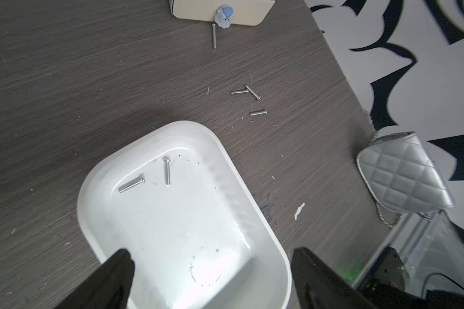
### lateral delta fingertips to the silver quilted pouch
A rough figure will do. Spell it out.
right: thirty-six centimetres

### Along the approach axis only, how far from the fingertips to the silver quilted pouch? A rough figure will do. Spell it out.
twenty-two centimetres

